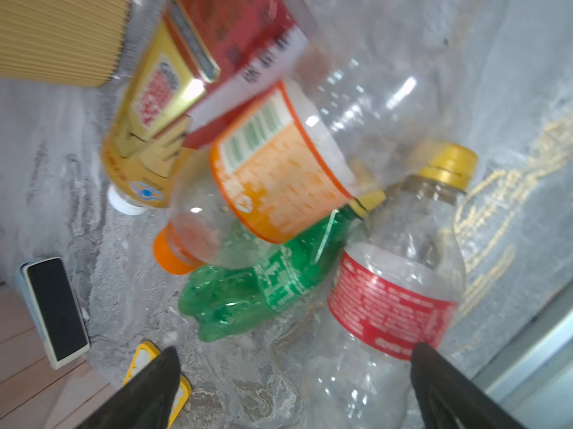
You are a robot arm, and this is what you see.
[request] distance camera pixel 142,83
(A) 9.1 inches (B) 1.4 inches (C) 4.8 inches (D) 2.6 inches
[reply] (C)
[request] What distance is pixel 537,397 from the camera at?
(A) 8.7 inches (B) 5.4 inches
[reply] (B)
[request] Where along the depth axis is pixel 95,17, counting from the camera?
(A) 7.2 inches (B) 15.6 inches
[reply] (A)
[request] what is the distance from camera to pixel 174,326 minus the distance to pixel 481,29
(A) 6.4 inches (B) 21.0 inches (C) 11.6 inches
[reply] (A)
[request] please estimate depth for pixel 455,57
(A) 2.4 inches (B) 4.7 inches
[reply] (B)
[request] distance camera pixel 75,142
(A) 10.7 inches (B) 23.0 inches
[reply] (A)
[request] What is the direct line distance between pixel 142,83 and pixel 174,326?
(A) 13.7 inches (B) 9.6 inches
[reply] (B)
